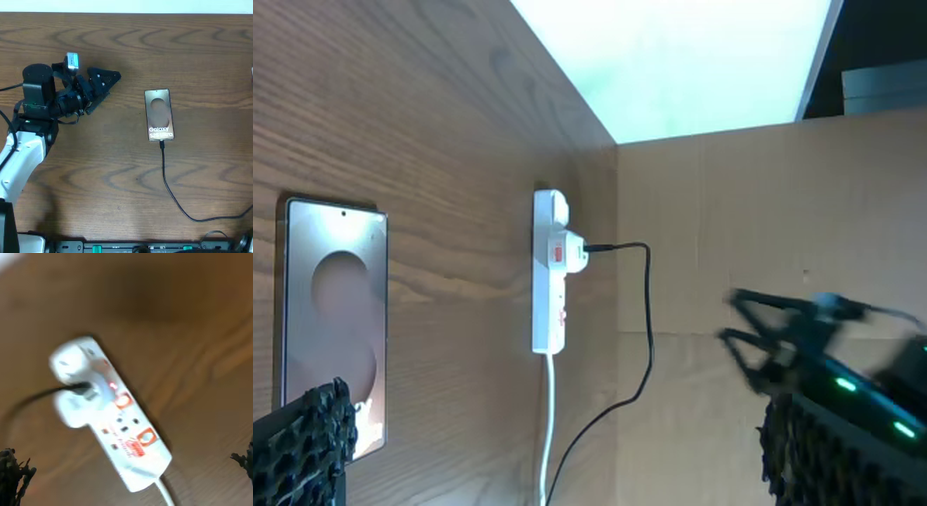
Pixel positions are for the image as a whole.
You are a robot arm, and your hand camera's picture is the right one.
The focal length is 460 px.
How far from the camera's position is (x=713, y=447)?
2.986ft

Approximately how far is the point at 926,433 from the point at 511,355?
39.7 cm

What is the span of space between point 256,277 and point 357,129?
120 millimetres

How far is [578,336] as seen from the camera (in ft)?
2.396

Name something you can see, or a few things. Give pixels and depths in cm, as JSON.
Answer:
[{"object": "pale wall", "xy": [670, 56], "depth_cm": 66.1}, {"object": "phone", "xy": [332, 317], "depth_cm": 26.5}]

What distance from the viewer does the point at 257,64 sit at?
232 mm

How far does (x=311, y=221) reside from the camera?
0.826 ft

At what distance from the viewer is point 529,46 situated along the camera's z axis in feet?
1.882

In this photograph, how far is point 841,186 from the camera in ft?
2.893

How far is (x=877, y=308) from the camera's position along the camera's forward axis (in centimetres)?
85.1

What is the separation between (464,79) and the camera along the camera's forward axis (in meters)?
0.427

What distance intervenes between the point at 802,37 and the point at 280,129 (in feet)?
2.051

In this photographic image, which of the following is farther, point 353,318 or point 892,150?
point 892,150

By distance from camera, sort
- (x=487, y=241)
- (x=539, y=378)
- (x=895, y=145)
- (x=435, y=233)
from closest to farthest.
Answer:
(x=435, y=233) → (x=487, y=241) → (x=539, y=378) → (x=895, y=145)

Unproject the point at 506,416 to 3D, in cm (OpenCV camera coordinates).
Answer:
(-9.3, 18.0, 49.7)

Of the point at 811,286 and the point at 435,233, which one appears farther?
the point at 811,286

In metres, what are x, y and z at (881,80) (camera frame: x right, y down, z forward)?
(0.540, -0.320, 0.878)

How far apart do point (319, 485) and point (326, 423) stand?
0.036 ft
